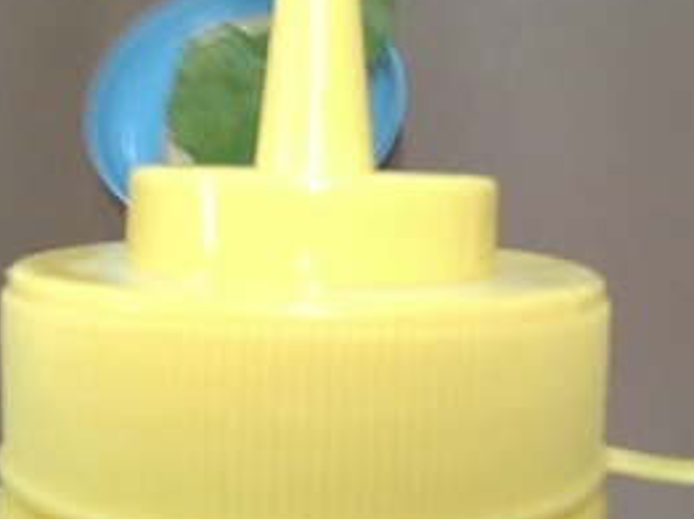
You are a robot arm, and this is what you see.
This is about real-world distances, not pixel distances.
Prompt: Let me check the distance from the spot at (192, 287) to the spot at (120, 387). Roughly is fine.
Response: 0.01 m.

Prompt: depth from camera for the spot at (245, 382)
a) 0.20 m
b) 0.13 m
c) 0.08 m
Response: c

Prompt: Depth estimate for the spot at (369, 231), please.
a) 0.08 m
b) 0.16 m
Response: a

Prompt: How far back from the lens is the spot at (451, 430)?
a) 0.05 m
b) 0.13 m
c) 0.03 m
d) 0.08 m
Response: d

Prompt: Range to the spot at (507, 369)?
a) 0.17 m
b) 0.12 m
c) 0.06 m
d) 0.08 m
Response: d

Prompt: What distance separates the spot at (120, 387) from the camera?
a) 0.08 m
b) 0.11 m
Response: a

